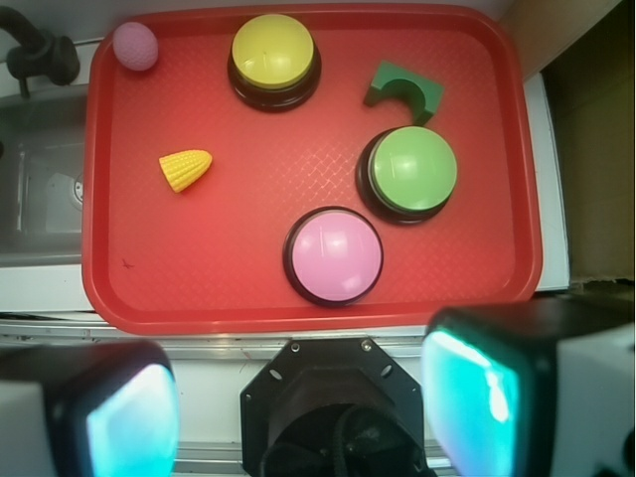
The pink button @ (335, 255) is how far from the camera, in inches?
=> 10.4
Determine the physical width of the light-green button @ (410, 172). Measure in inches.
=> 2.9
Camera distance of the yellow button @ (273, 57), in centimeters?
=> 28.1
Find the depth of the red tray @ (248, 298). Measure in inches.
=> 11.6
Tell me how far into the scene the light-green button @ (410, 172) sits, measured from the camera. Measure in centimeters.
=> 27.5
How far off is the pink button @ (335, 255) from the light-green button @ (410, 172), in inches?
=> 3.8
